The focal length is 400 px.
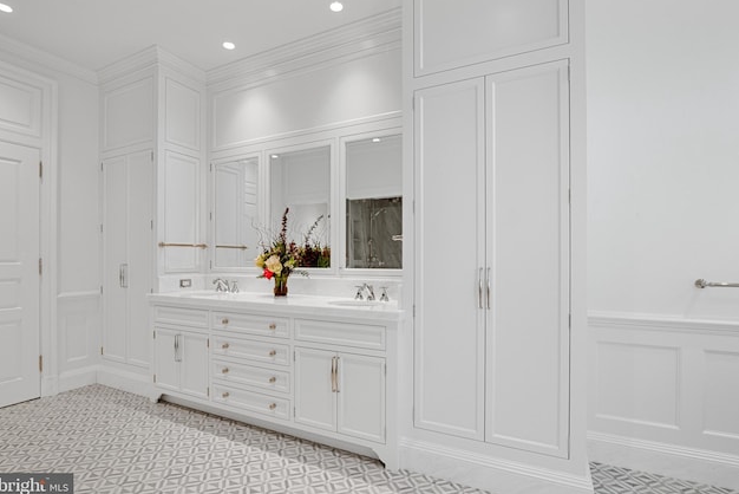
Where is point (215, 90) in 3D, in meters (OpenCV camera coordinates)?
(-1.45, -1.47, 3.78)

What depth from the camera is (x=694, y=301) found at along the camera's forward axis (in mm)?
2215

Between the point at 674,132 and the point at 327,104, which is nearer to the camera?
the point at 674,132

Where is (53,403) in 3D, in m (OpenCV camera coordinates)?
(-2.58, 1.28, 3.28)

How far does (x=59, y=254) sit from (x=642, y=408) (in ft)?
15.0

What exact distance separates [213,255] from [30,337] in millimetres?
1581

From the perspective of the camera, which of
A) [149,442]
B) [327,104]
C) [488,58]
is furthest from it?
[327,104]

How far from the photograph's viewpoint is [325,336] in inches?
96.8

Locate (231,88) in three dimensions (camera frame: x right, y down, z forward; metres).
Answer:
(-1.26, -1.45, 3.68)

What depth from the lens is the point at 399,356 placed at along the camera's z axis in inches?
88.2

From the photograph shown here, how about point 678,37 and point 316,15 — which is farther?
point 316,15

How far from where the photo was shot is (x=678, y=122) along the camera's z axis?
2.25 meters

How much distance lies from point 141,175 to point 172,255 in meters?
0.77

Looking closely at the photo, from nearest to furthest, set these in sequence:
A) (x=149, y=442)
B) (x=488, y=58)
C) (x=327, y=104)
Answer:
(x=488, y=58) → (x=149, y=442) → (x=327, y=104)

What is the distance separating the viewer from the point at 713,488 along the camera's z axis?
2.06 m

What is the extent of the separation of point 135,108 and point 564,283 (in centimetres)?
376

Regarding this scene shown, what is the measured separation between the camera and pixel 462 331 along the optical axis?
84.7 inches

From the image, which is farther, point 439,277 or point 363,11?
point 363,11

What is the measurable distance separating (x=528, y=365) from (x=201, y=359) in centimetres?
228

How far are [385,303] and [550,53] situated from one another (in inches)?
67.0

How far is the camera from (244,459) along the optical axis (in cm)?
238

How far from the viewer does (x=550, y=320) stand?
1971 millimetres

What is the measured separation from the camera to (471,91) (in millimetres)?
2128
